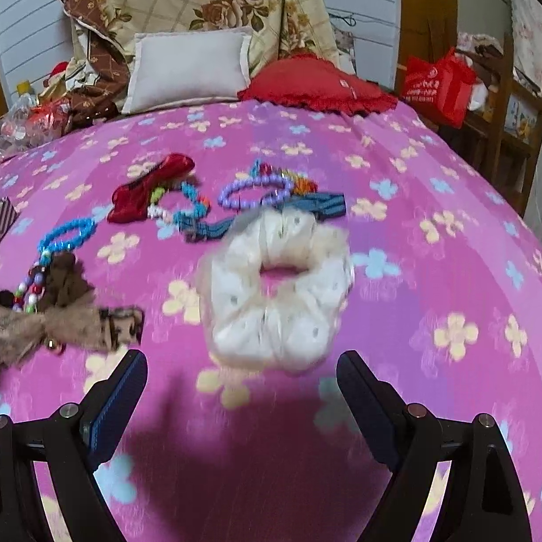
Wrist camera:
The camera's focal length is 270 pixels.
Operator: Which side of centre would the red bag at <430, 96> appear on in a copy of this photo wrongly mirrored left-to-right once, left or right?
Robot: left
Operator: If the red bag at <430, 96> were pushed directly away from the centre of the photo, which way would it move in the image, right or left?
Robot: right
